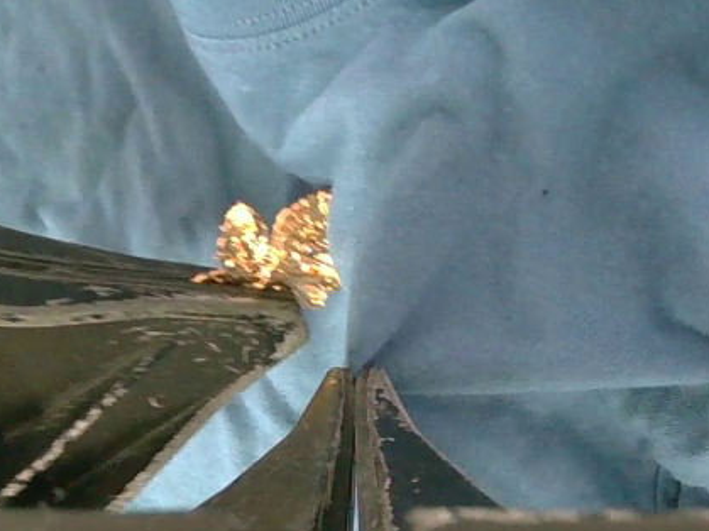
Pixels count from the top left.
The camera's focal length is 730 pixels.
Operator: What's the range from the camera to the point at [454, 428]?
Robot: About 6.2 in.
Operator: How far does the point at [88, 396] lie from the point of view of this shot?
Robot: About 6.1 in.
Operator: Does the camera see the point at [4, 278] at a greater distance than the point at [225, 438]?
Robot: No.
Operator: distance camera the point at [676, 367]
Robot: About 5.2 in.
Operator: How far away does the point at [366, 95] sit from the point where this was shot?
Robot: About 6.0 in.
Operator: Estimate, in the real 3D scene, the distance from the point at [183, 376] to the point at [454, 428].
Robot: About 2.4 in.
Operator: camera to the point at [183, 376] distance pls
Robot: About 6.5 in.
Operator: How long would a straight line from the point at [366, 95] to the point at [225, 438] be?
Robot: About 5.0 in.
